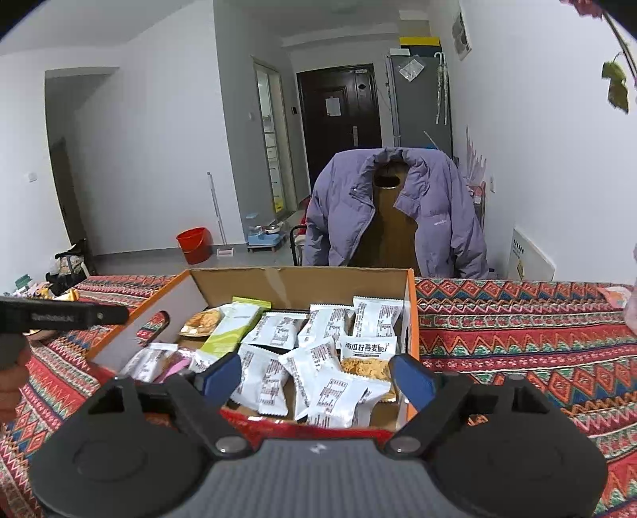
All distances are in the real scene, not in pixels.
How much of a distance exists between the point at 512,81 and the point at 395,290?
122.4 centimetres

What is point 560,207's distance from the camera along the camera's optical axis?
680 millimetres

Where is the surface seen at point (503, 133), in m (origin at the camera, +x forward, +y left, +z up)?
(1.073, -0.873, 0.737)

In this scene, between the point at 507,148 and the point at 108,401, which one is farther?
the point at 507,148

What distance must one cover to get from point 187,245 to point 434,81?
279.2 cm

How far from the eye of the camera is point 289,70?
352.3 cm

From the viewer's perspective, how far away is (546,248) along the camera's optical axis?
80.4cm

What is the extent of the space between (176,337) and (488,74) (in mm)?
1750

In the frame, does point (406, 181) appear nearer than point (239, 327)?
No

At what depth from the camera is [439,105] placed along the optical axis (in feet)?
7.016

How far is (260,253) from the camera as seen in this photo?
8.963ft

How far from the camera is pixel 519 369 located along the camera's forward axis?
0.255 metres

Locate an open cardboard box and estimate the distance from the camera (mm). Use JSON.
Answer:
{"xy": [287, 285], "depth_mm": 393}

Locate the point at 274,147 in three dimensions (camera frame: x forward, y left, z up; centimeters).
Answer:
(341.2, 58.6, 176.5)

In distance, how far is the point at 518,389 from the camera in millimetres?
76

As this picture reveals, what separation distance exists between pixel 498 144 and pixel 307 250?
1113mm

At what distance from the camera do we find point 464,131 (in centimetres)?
179.5

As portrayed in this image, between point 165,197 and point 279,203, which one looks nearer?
point 165,197
